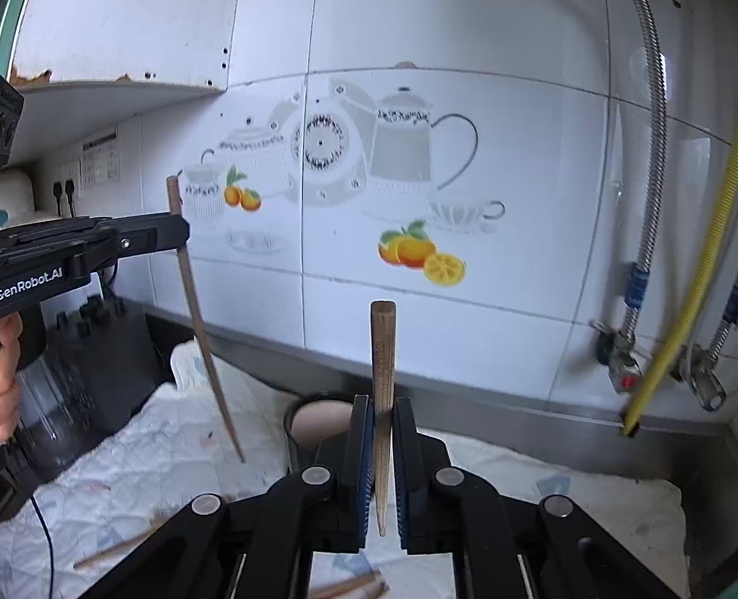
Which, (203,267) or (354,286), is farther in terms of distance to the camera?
(203,267)

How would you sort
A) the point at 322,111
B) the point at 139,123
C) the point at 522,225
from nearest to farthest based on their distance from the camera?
1. the point at 522,225
2. the point at 322,111
3. the point at 139,123

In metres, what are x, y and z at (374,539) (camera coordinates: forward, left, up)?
(0.323, -0.004, -0.264)

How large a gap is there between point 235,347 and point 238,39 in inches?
17.40

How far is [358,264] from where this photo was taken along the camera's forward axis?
0.412 metres

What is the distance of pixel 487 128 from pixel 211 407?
1.768 feet

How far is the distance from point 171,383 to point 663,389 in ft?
2.401

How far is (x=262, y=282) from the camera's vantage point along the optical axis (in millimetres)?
471

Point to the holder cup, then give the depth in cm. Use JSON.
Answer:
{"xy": [314, 422], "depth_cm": 39.1}

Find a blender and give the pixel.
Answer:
(72, 393)

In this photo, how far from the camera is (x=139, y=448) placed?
39.8 centimetres

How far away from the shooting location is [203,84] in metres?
0.341

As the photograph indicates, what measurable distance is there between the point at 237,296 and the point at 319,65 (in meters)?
0.335

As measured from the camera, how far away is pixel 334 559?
0.297m

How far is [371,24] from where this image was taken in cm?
30.2

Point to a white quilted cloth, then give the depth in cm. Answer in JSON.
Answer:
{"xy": [159, 462], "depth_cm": 38.4}

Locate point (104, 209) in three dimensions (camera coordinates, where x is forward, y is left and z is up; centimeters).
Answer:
(55.2, 53.8, 18.7)

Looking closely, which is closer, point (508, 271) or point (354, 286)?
point (508, 271)

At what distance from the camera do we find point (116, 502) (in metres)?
0.304

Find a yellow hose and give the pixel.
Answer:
[706,272]

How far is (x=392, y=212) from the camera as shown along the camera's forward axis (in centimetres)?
37.6
